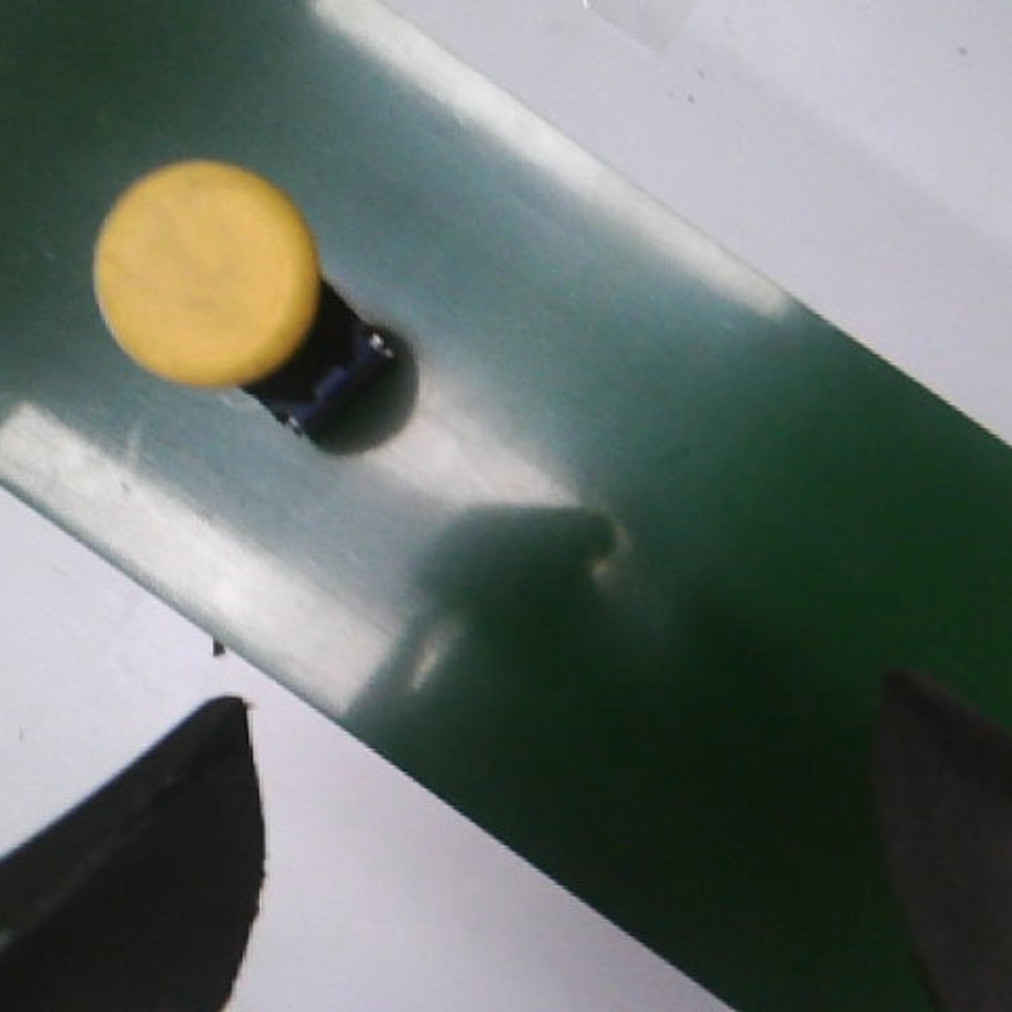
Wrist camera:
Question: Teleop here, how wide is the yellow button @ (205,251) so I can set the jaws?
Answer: Probably around 0.037 metres.

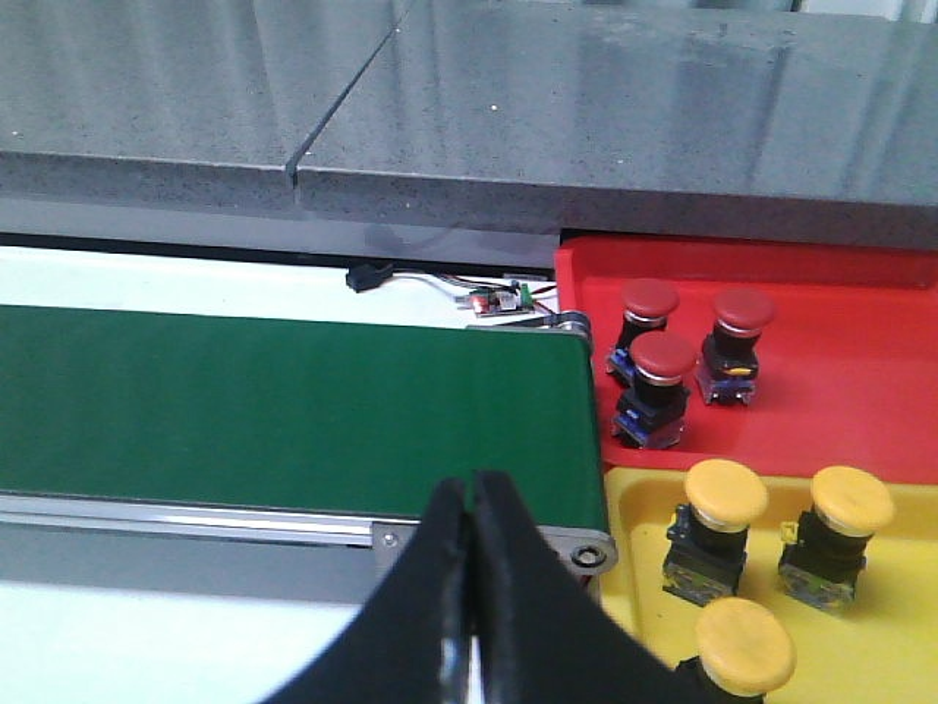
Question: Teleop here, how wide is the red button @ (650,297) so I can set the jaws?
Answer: Probably around 0.034 metres.

